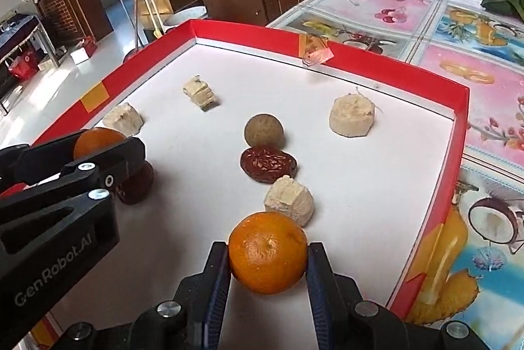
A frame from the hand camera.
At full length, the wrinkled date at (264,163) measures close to 3.1 centimeters.
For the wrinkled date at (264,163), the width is 1.9 centimeters.
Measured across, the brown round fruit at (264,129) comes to 2.2 centimeters.
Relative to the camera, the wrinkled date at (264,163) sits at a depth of 16.2 centimeters.
